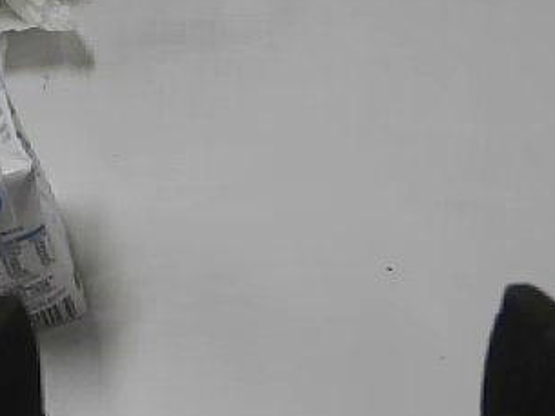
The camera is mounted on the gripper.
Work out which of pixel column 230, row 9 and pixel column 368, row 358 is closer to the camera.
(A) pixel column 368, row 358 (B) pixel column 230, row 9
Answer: A
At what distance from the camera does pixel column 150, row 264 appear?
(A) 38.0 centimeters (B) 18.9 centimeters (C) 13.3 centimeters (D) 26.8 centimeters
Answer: A
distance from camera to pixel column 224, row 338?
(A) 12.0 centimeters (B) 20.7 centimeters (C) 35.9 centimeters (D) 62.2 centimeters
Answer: C
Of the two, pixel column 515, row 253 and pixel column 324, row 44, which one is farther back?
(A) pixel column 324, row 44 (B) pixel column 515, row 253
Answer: A
